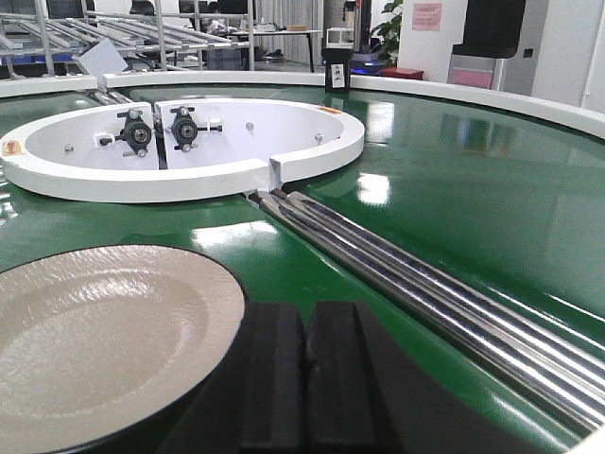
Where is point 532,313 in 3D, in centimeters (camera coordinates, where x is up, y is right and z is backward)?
(-9.1, 20.4, -41.6)

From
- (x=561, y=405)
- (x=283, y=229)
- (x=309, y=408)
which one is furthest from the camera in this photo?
(x=283, y=229)

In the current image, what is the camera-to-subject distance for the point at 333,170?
765 mm

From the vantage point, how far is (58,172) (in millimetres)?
621

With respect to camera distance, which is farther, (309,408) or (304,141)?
(304,141)

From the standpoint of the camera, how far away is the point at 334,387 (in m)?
0.087

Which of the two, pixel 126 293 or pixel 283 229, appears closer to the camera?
pixel 126 293

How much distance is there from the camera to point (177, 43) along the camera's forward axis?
2380 mm

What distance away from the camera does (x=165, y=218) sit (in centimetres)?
57.8

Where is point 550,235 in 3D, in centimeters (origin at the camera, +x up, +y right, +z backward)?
(-2.9, 29.0, -54.9)

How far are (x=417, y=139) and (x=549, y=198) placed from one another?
332 millimetres

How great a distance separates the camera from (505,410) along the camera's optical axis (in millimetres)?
320

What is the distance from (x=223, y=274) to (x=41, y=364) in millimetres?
135

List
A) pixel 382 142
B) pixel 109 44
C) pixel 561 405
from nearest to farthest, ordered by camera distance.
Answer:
pixel 561 405
pixel 382 142
pixel 109 44

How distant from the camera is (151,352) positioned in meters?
0.329

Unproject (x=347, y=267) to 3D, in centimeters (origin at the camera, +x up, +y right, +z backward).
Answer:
(-5.9, 4.9, -49.3)

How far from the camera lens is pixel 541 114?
1.107m

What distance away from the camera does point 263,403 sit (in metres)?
0.080

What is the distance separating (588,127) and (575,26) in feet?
7.673

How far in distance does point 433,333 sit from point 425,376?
1.066ft

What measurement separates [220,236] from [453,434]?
18.89 inches

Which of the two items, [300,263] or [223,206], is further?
[223,206]

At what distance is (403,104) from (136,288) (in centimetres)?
102.9
